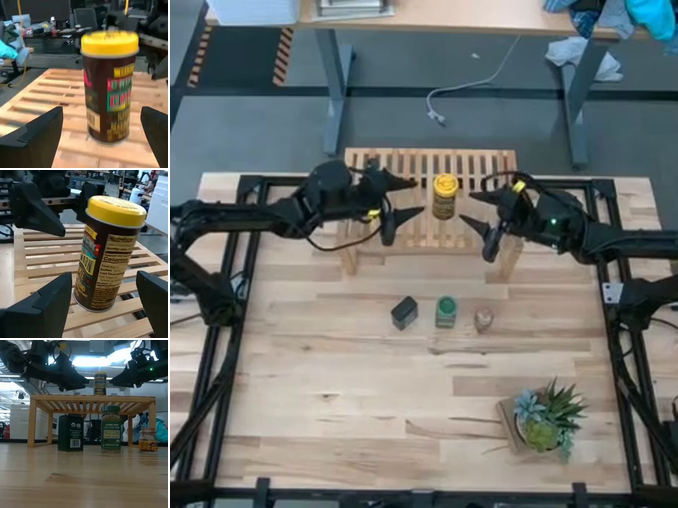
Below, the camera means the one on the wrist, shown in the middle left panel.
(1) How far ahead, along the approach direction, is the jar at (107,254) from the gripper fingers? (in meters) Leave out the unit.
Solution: 0.022
